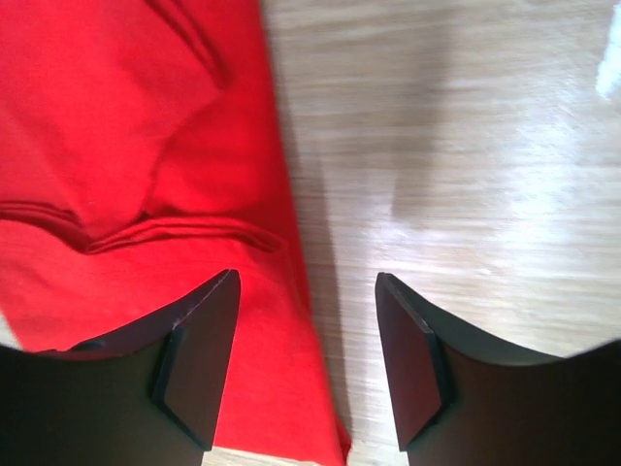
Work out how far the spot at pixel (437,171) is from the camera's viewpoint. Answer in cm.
Around 15.5 cm.
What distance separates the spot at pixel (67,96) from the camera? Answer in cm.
Roughly 18.3 cm from the viewpoint.
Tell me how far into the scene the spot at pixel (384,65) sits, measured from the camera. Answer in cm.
About 14.0 cm.
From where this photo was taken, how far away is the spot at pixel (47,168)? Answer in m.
I'd say 0.207 m.
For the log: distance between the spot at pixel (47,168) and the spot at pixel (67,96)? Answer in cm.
It's about 4.7 cm.
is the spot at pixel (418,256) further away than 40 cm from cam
no
